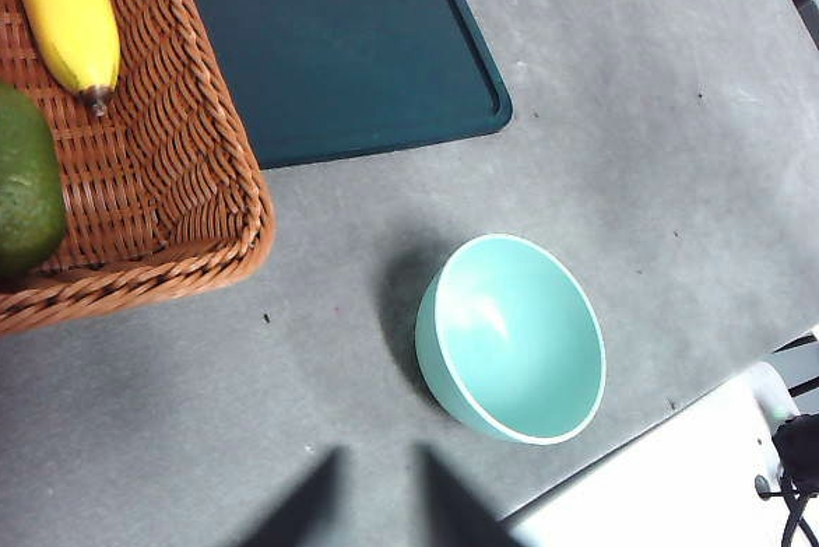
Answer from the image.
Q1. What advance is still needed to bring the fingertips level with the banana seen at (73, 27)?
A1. around 20.7 cm

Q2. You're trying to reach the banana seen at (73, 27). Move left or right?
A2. left

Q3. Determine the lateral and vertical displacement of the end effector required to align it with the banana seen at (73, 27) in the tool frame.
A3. 13.9 cm to the left and 8.9 cm up

